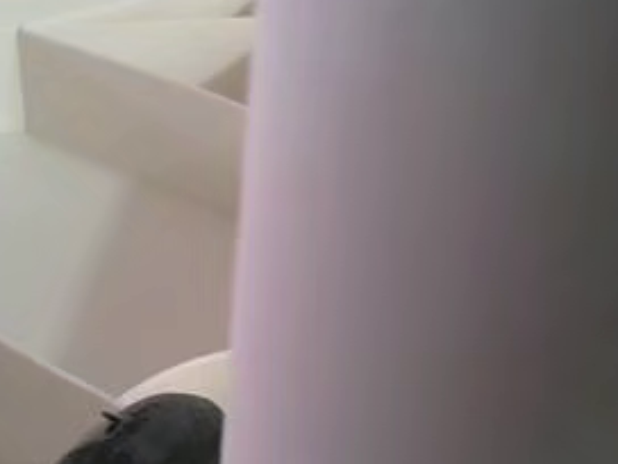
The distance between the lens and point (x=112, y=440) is 0.08 m.
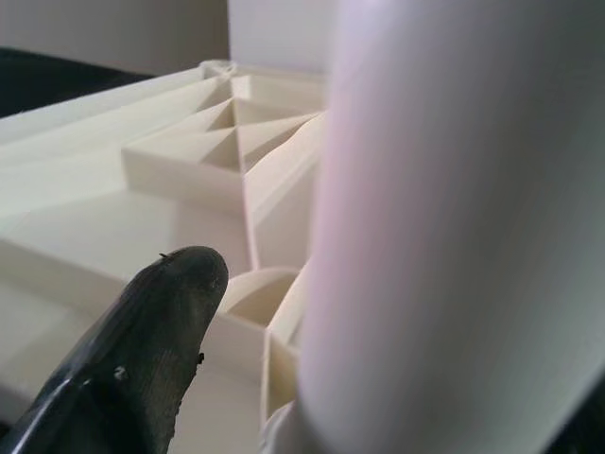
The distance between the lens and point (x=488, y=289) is 0.05 m.
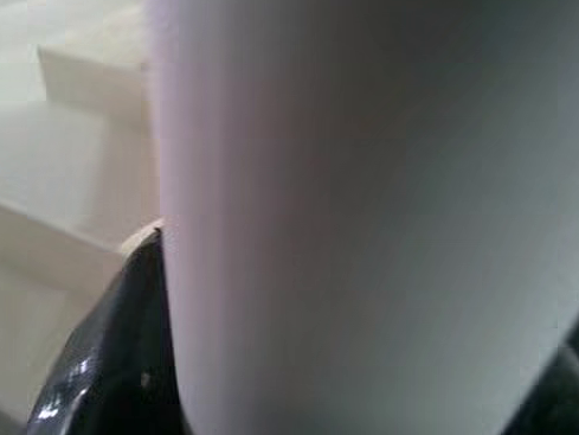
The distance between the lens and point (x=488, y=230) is 0.05 m.
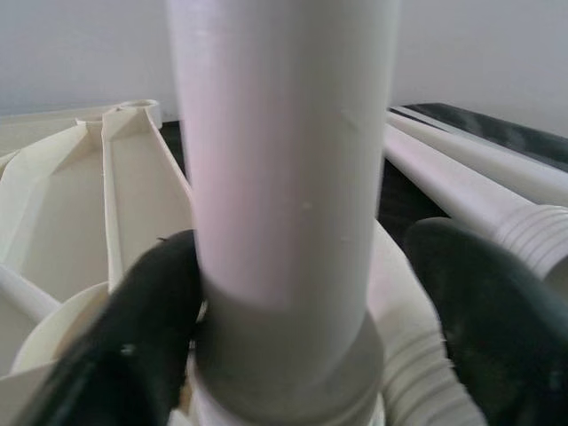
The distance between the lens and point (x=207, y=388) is 0.08 m.
